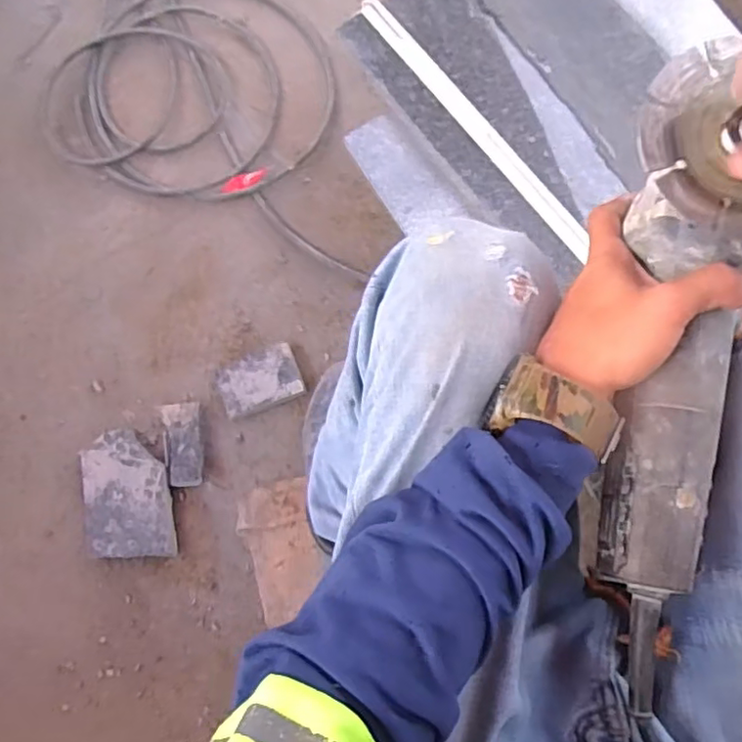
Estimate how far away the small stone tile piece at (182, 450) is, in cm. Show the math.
Edge pixels: (178, 402), (190, 488)
Actual span ≈ 12.2 cm
Span in the image = √((190 - 178)² + (488 - 402)²) = 87 px
Focal length ≈ 610 px
Depth = focal length × actual span / span in the image = 610 × 12.2 / 87 = 85.5 cm
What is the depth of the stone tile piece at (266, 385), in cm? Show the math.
Edge pixels: (219, 397), (298, 365)
Actual span ≈ 12.1 cm
Span in the image = √((298 - 219)² + (397 - 365)²) = 85 px
Depth = focal length × actual span / span in the image = 610 × 12.1 / 85 = 86.8 cm
